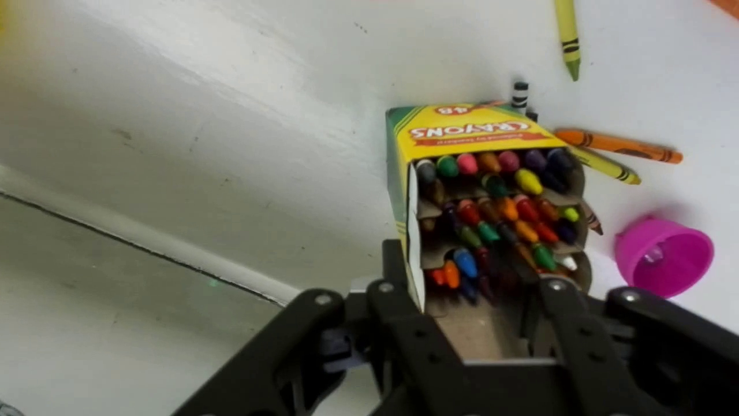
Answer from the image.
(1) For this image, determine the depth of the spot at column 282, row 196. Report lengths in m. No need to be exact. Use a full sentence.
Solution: The z-distance from the camera to the spot at column 282, row 196 is 0.28 m.
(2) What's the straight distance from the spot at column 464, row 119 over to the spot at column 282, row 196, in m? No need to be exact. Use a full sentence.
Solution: The spot at column 282, row 196 lies at a distance from the spot at column 464, row 119 of about 0.13 m.
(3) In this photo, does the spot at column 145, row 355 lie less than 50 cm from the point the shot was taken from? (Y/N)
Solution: Y.
